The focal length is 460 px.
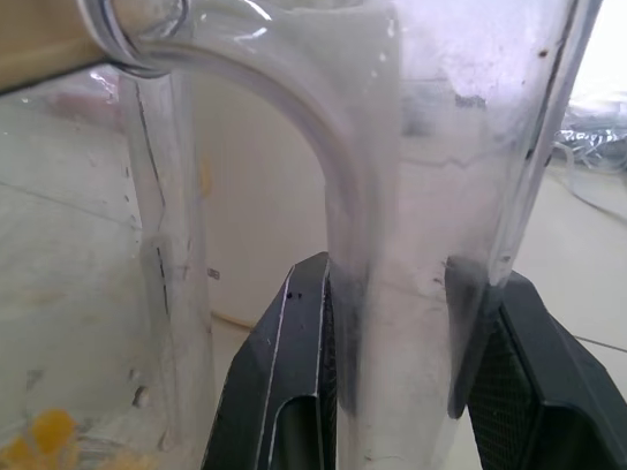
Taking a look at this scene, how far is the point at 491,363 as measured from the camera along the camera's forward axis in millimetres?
68

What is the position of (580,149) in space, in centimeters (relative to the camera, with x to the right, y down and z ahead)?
(27.2, -8.8, 45.8)

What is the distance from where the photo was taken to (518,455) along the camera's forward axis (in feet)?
0.200

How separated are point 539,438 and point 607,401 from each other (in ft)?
0.034

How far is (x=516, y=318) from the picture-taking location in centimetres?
6.7

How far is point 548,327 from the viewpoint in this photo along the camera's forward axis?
67 mm

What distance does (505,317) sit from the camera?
0.067m

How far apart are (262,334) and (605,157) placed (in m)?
0.485

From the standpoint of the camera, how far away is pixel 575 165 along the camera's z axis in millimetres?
449

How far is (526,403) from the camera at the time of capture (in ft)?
0.194

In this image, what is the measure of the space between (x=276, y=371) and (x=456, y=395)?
0.032m

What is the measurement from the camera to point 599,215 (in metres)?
0.369

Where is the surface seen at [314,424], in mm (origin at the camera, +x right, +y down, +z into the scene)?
(0, 26, 61)

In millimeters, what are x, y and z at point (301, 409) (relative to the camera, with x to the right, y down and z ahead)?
(-2, 23, 60)

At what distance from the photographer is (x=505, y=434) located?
6.4cm

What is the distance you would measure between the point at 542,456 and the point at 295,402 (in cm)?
3.4
